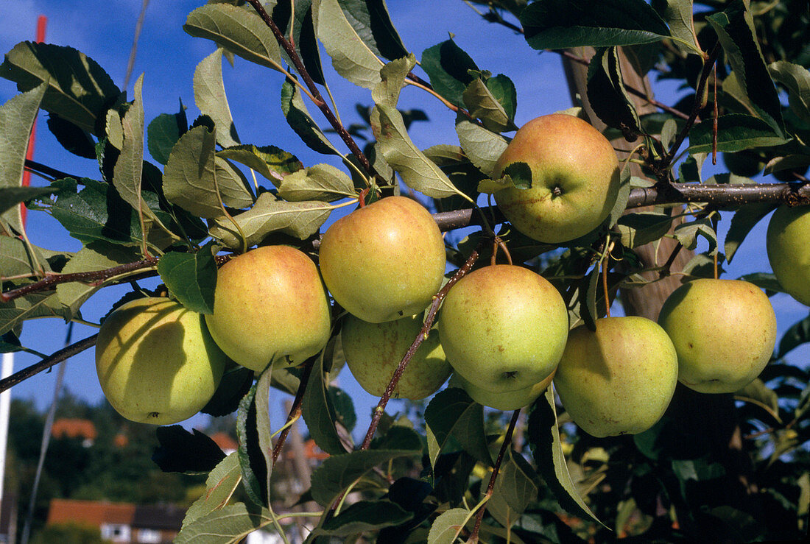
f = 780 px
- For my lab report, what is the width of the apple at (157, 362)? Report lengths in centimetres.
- Something like 7.5 centimetres.
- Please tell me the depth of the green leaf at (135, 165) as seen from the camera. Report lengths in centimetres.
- The camera is 44.1 centimetres from the green leaf at (135, 165).
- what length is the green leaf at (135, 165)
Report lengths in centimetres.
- around 8.6 centimetres
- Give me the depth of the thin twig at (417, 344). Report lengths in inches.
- The thin twig at (417, 344) sits about 16.9 inches away.
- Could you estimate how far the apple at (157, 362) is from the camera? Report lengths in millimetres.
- The camera is 455 millimetres from the apple at (157, 362).
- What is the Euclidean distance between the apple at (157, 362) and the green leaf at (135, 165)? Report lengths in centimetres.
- Just about 11.4 centimetres.
